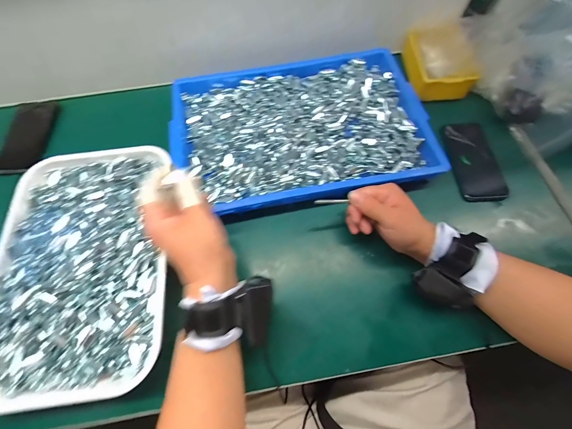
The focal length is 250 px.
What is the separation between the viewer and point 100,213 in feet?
1.232

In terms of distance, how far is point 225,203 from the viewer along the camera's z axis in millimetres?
405

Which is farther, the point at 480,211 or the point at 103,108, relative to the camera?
the point at 103,108

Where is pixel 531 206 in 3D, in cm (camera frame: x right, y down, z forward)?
(40.6, -1.3, 42.2)

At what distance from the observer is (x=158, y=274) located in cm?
33.4

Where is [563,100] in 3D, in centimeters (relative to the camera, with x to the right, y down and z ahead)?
(43.9, -18.1, 40.4)

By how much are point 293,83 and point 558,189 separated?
1.636ft

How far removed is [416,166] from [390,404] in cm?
39.5

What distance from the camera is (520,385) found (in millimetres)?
579

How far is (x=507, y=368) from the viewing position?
0.588 m

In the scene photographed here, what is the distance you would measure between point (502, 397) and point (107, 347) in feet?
2.711

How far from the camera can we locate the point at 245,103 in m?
0.488

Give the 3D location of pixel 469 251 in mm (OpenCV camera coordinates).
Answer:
(229, 47, 317)

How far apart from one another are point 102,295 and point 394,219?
391 mm

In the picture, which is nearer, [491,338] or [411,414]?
[491,338]

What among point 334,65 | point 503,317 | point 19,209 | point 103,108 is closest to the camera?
point 503,317

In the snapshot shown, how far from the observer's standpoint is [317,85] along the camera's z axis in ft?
1.653

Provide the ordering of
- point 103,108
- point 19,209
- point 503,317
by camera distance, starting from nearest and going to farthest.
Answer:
point 503,317 < point 19,209 < point 103,108

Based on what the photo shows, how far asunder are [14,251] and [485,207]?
2.394 ft

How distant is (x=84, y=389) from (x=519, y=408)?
33.59 inches

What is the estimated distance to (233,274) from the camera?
0.995 feet

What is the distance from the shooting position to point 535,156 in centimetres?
43.8
